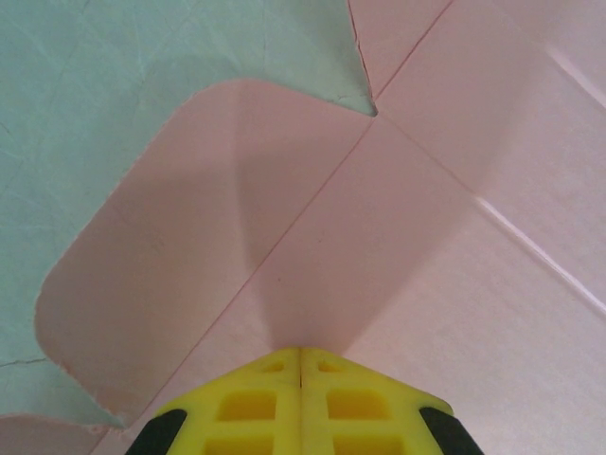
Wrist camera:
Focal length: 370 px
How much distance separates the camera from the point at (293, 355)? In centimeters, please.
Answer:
It's roughly 8.4 cm from the lens.
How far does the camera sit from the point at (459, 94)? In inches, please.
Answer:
That's 3.7 in.
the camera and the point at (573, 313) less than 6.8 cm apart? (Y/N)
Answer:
N.
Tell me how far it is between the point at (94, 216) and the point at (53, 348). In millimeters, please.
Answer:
34 mm or so.
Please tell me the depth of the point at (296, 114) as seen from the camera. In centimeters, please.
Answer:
Approximately 9.1 cm.
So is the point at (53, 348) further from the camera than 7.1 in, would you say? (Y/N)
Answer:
N.
